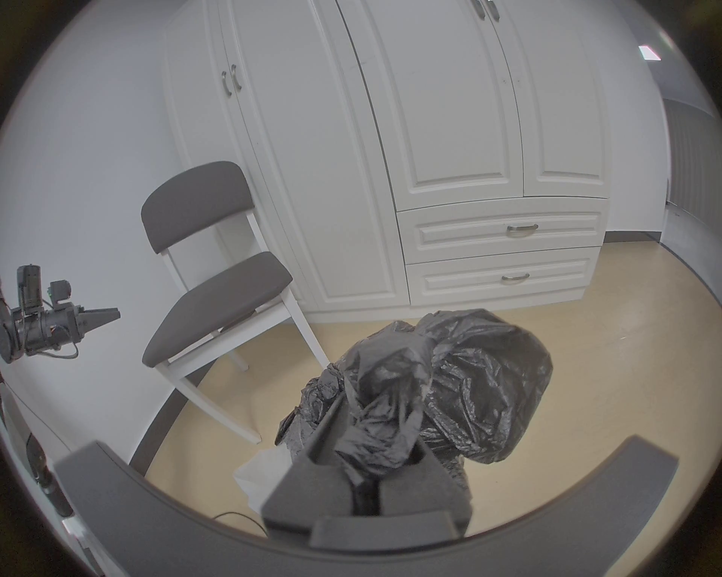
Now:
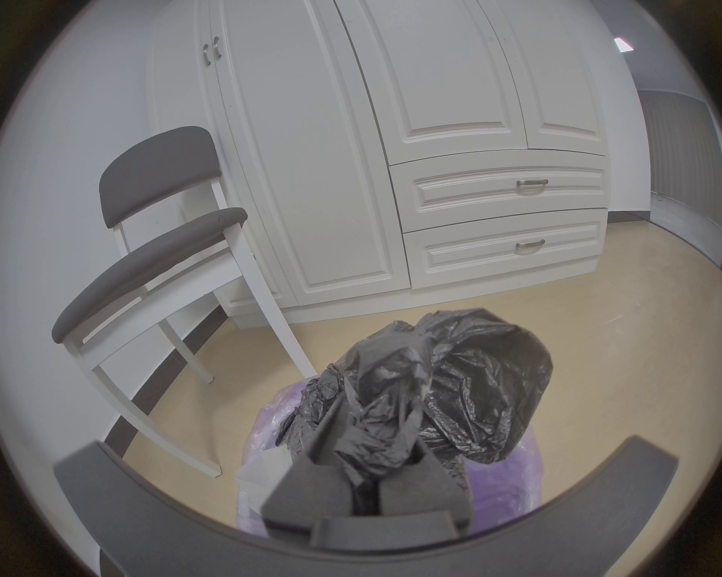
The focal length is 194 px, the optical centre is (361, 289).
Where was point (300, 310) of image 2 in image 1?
[320, 314]
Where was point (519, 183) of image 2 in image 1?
[510, 227]
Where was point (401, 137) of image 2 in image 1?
[408, 188]
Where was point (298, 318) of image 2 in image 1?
[318, 320]
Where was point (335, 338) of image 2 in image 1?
[347, 339]
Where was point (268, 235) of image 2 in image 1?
[295, 257]
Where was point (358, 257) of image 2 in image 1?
[369, 279]
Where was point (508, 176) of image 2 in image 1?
[500, 222]
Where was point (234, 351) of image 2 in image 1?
[264, 343]
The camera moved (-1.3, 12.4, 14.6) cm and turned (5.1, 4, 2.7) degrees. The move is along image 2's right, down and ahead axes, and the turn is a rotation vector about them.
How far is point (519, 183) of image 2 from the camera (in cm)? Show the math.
Same point in image 1: (510, 227)
Lens distortion: too large to triangulate
Estimated depth ~ 39.3 cm
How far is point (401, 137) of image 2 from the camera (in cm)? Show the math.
Same point in image 1: (408, 188)
Lens distortion: too large to triangulate
Estimated depth ~ 39.8 cm
